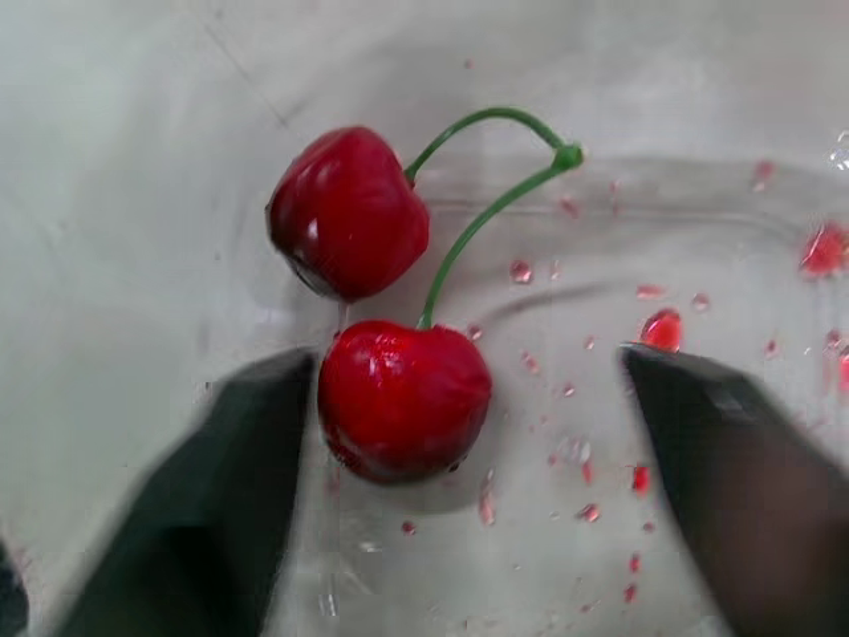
7cm wide hole, the red cherry at x=405, y=392 pass or not
A: No
B: Yes
=> B
How do the green stem at x=419, y=159 and the red cherry at x=405, y=392 compare, which is closer to the camera?
A: the red cherry
B: the green stem
=> A
I'd like to know the distance between the green stem at x=419, y=159 and the red cherry at x=405, y=392.
A: 2.5cm
B: 5.4cm
=> B
